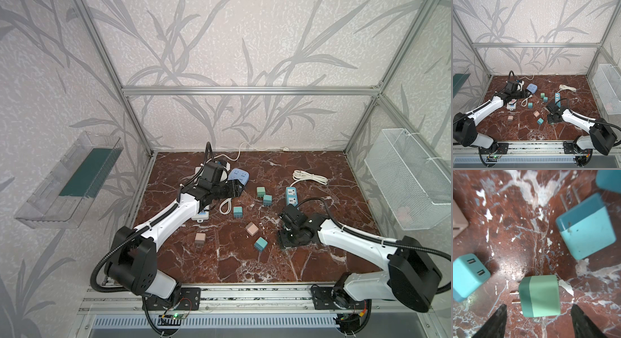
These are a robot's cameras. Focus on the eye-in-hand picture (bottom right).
Prompt: Jaw opening for the green plug at (542,296) in cm? Number only.
Response: 4.5

Prompt: Estimate the true distance between the turquoise plug at (464,277) and the green plug at (542,296). Answer in cm. Number only.
Response: 9.5

